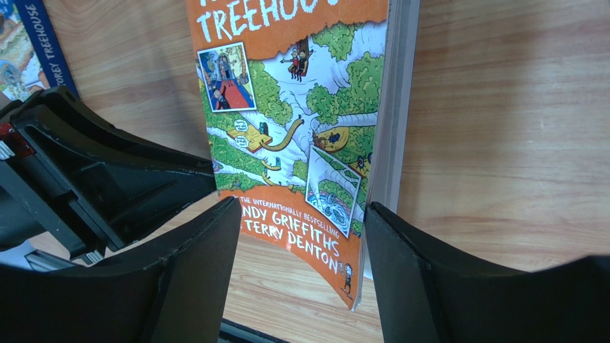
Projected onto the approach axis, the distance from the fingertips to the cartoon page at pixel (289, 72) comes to 5.5 cm.
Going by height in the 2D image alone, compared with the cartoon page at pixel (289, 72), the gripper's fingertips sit lower.
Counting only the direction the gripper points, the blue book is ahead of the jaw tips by 18.0 cm.
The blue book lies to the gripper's left.
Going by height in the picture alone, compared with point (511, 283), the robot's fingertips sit higher.
